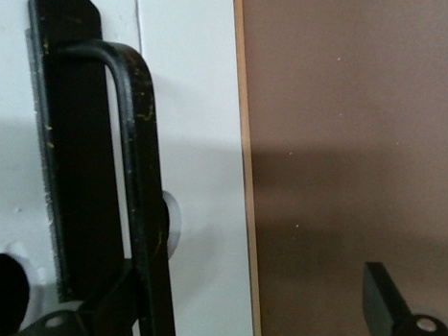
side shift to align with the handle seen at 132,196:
4.0 cm to the left
